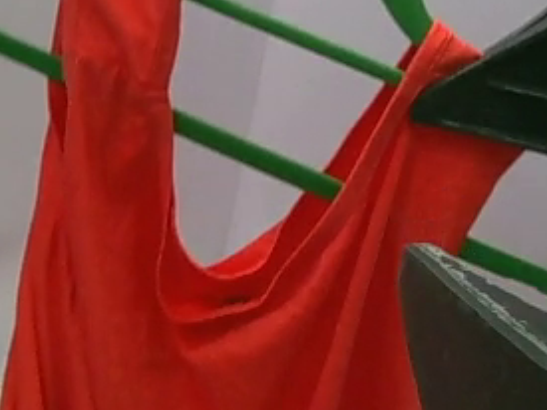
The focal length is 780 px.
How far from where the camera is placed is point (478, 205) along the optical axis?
14.53 inches

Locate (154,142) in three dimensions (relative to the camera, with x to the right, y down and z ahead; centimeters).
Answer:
(-5.8, -3.0, 37.0)

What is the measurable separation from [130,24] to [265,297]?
148mm

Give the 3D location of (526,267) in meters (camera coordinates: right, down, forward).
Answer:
(0.119, 0.029, 0.380)

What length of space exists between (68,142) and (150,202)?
0.050 metres

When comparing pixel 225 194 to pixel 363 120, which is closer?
pixel 363 120

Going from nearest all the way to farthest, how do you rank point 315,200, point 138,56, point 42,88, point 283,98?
point 138,56, point 315,200, point 42,88, point 283,98

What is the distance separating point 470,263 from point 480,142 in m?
0.060

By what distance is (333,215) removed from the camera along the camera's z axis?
1.194 feet

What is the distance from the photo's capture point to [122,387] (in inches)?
15.81

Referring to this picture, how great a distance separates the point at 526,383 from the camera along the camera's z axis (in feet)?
0.312

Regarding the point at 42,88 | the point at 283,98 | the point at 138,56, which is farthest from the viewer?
the point at 283,98

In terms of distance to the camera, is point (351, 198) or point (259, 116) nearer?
point (351, 198)

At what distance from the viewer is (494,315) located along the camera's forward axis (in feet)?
0.355

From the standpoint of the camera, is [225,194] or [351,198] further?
[225,194]

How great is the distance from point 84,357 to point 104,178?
0.095 metres

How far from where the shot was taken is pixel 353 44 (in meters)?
0.993

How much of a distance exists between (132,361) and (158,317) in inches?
1.04

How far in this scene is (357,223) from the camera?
366 mm

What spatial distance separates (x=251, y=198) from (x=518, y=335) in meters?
1.059

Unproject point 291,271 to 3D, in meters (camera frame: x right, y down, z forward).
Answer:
(0.008, 0.031, 0.380)

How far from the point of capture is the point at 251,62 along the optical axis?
1068 millimetres

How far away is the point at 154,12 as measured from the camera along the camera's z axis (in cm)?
35.0
